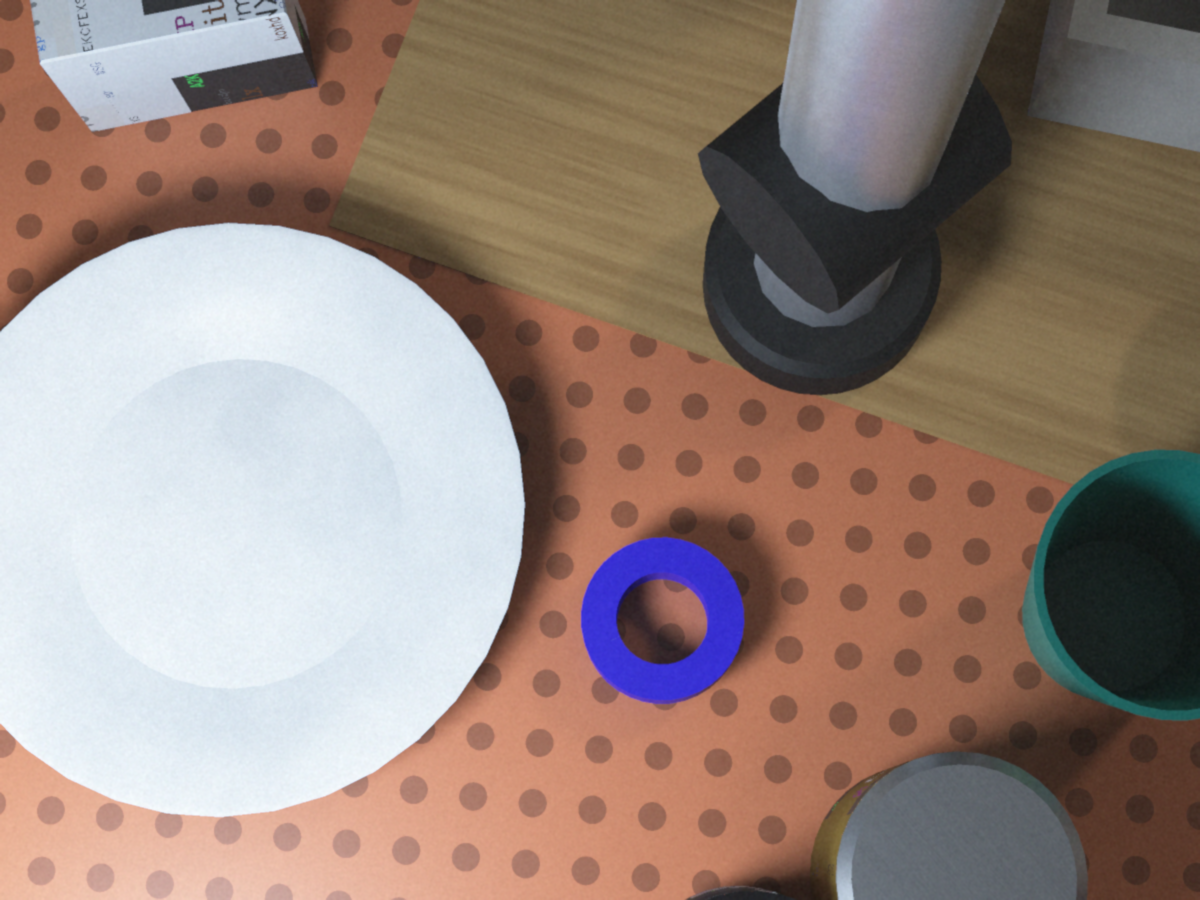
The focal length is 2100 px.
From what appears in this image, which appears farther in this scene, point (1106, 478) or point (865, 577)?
point (865, 577)

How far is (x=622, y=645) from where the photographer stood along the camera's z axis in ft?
2.37

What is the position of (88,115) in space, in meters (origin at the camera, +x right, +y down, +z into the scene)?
(-0.186, -0.122, 0.764)

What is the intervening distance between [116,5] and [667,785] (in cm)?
32.8

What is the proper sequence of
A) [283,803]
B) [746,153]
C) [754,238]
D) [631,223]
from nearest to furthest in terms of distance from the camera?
[746,153] → [754,238] → [283,803] → [631,223]

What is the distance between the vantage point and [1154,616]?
0.73 m

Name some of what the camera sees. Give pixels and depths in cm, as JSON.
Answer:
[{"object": "plate", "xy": [244, 519], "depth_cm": 74.7}, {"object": "box", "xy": [170, 54], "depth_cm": 72.7}]

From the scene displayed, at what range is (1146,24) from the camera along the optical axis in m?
0.70

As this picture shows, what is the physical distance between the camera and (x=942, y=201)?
60.6cm

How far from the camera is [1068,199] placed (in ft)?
2.52

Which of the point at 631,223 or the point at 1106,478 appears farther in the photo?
the point at 631,223

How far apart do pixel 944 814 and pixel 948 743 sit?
0.12 meters

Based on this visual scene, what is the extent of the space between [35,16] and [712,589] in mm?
303

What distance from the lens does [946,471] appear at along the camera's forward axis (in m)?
0.75

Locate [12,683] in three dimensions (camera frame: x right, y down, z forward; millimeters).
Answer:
(-202, 80, 722)

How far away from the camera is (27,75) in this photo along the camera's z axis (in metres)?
0.79

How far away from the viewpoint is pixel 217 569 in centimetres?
74.4

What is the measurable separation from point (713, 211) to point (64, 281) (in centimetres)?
23.4
